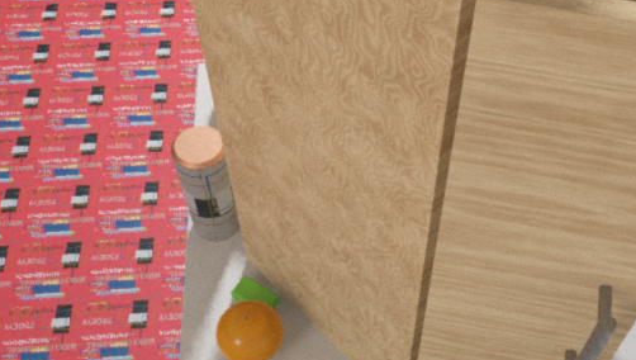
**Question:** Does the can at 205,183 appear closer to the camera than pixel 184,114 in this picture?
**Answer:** Yes.

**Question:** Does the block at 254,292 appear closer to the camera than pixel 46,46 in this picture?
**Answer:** Yes.

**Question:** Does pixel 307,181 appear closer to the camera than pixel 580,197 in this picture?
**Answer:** No.

